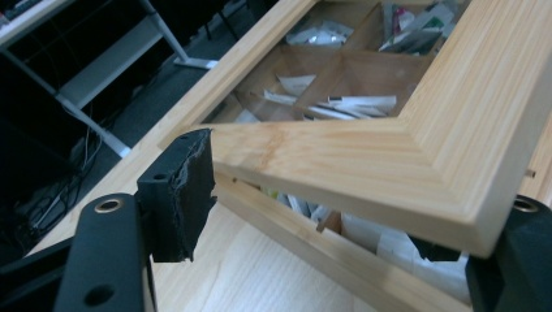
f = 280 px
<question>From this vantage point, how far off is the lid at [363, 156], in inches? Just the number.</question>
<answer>3.4</answer>
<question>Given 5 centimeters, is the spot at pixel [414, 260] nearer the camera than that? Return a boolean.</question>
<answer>False</answer>
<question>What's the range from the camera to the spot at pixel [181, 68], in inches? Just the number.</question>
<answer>81.3</answer>
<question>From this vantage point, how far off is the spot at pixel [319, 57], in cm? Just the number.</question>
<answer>25.3</answer>
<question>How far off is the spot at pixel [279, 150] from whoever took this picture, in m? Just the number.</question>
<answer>0.121</answer>
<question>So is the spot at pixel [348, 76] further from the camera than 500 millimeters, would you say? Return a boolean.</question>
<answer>False</answer>
